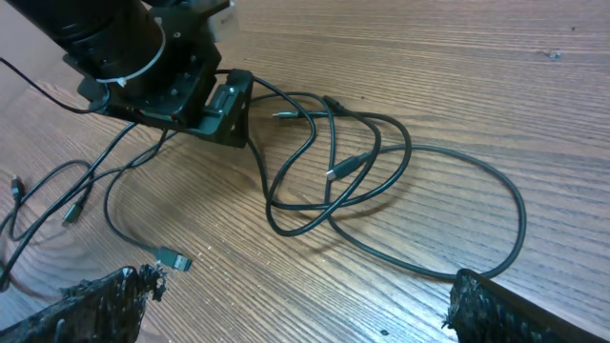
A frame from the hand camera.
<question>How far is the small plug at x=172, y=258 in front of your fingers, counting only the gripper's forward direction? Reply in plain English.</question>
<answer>That'd be 16.0 cm.</answer>
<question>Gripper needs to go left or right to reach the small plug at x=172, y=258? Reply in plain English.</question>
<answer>Left.</answer>
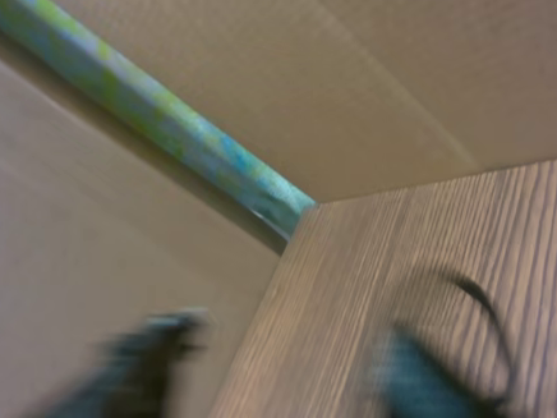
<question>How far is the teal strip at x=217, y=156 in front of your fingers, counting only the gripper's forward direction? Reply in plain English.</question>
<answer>That'd be 37.7 cm.</answer>
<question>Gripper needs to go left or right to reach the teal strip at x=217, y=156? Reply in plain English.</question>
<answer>Left.</answer>
